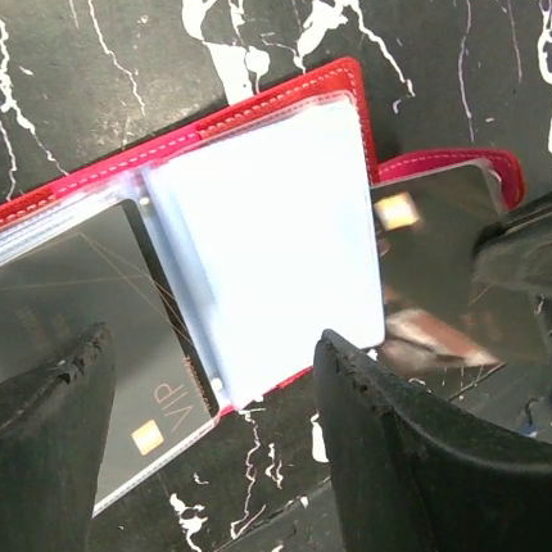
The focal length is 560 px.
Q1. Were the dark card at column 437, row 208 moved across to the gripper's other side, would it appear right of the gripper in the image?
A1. no

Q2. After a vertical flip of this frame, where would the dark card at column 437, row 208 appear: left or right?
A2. right

